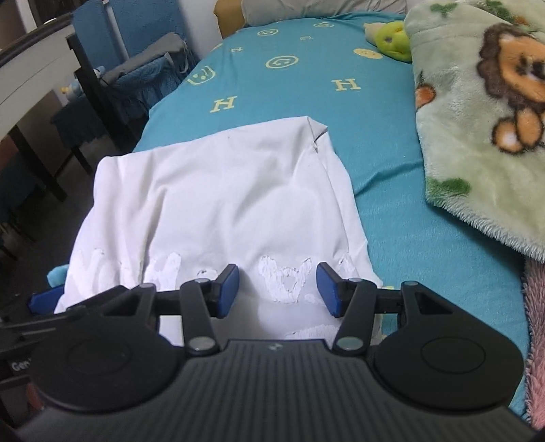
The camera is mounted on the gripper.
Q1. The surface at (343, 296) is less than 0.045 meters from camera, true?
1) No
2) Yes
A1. 1)

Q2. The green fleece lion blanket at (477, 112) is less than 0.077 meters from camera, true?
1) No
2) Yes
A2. 1)

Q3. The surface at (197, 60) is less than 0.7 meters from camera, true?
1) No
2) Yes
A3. 1)

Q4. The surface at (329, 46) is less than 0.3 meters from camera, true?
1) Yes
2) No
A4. 2)

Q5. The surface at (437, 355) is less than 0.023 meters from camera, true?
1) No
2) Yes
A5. 1)

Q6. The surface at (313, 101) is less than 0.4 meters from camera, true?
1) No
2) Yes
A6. 2)

